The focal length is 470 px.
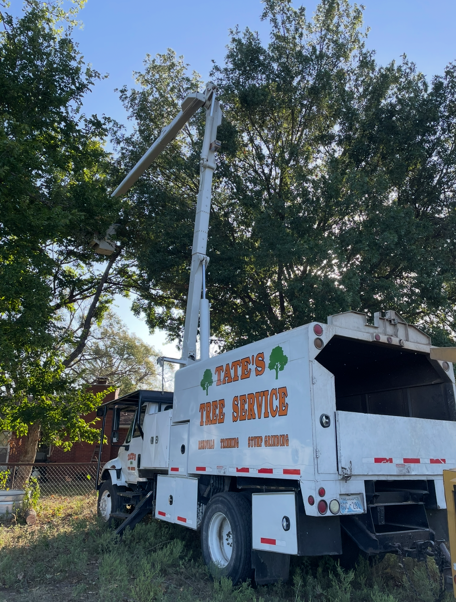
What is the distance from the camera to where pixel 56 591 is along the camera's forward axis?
558cm

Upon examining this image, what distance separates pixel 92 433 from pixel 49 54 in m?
10.7

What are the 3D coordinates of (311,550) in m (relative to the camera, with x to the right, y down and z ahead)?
(0.83, 2.49, 4.73)

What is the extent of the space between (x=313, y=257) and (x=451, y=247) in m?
4.47

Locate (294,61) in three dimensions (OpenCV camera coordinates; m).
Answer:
(2.26, -8.09, 16.02)

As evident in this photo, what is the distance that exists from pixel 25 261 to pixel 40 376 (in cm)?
323

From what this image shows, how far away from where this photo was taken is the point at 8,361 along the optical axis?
33.6ft

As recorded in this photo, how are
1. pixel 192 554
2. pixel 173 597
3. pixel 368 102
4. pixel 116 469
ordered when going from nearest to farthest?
pixel 173 597 < pixel 192 554 < pixel 116 469 < pixel 368 102

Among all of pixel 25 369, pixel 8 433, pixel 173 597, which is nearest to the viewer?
pixel 173 597

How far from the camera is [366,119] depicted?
1524 cm

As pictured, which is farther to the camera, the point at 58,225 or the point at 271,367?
the point at 58,225

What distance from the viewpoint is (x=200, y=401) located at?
706 centimetres

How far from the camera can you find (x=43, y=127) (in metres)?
13.3

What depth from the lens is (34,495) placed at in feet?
36.8

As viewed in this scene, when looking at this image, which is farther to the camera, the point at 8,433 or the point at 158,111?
the point at 8,433

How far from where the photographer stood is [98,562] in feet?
22.0

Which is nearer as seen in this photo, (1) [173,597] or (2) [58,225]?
(1) [173,597]

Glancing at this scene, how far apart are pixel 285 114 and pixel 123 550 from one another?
47.2ft

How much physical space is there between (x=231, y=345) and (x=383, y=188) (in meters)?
7.11

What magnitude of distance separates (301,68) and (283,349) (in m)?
13.6

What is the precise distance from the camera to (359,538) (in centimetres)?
500

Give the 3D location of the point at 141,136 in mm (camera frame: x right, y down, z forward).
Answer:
(-3242, -6150, 17719)

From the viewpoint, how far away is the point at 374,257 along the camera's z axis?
40.3ft
